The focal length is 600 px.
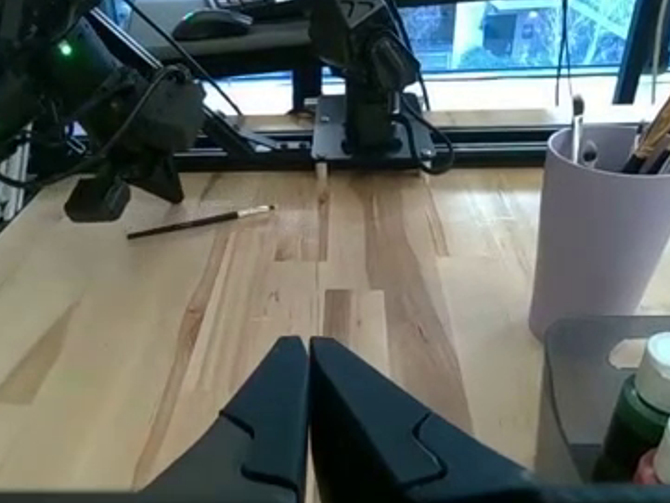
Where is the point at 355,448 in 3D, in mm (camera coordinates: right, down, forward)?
(2, 23, 73)

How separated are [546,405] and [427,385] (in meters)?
0.096

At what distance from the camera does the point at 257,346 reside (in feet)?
1.347

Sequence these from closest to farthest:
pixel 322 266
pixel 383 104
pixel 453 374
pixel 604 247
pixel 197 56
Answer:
pixel 604 247, pixel 453 374, pixel 322 266, pixel 383 104, pixel 197 56

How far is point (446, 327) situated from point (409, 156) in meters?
0.252

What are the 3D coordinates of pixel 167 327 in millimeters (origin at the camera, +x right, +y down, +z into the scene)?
(-121, 55, 425)

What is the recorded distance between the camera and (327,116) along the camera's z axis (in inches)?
28.33

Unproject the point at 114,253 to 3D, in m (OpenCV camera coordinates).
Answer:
(-0.195, 0.002, 0.512)

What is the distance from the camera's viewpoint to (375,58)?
0.582 meters

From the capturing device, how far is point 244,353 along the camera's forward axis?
40.3 cm

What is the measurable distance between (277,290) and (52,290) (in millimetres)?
184

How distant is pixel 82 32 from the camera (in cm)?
44.2

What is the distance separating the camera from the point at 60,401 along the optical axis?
0.361m

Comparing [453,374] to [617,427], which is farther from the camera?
[453,374]

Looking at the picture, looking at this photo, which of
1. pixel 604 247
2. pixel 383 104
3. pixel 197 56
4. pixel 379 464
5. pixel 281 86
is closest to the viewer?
pixel 379 464

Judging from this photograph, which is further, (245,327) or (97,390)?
(245,327)

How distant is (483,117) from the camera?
2.501 ft

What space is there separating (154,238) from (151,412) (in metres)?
0.216

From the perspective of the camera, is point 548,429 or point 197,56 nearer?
point 548,429

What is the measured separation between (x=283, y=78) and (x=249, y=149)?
13.84 inches

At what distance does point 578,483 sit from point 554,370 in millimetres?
50

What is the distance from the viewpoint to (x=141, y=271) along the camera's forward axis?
48.6 centimetres

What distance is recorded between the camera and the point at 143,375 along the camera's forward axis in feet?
1.258
